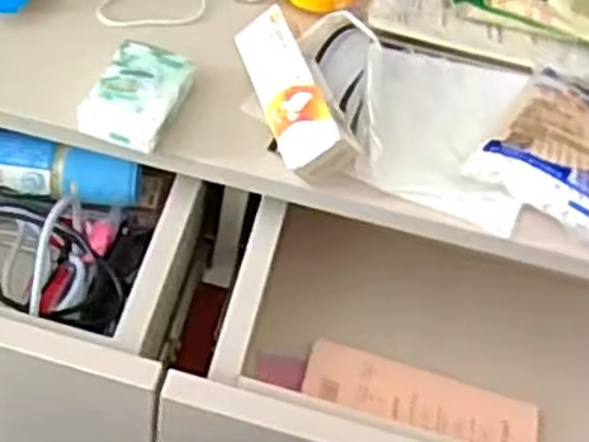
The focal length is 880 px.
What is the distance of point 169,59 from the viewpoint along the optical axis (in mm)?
605

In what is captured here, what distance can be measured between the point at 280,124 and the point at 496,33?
0.219 m

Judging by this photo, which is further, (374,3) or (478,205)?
(374,3)

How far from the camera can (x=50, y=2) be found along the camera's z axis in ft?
2.238

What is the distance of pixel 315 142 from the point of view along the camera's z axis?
55.4 cm

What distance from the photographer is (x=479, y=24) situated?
70.0cm

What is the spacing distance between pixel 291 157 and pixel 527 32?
250 mm

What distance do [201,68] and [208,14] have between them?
0.065 m

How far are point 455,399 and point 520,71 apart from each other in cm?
24.6

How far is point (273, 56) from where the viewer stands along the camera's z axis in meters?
0.607

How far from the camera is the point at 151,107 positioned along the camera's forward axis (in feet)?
1.903

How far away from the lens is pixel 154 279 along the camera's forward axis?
57.2 cm

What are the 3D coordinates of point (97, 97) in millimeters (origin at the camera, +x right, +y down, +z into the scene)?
(-132, -83, 577)

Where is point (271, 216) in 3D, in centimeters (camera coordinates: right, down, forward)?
(-1.6, -0.3, 61.4)

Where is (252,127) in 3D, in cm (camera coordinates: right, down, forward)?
(-3.0, -6.6, 62.1)

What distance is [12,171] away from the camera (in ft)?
2.163

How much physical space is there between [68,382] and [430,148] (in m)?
0.297

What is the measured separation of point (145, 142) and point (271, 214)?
103 mm

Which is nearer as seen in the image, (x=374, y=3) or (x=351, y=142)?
(x=351, y=142)

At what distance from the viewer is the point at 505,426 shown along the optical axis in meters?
0.642

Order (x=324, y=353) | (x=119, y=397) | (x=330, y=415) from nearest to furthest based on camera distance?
1. (x=330, y=415)
2. (x=119, y=397)
3. (x=324, y=353)

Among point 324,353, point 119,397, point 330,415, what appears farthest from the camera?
point 324,353

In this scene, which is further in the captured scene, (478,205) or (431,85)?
(431,85)
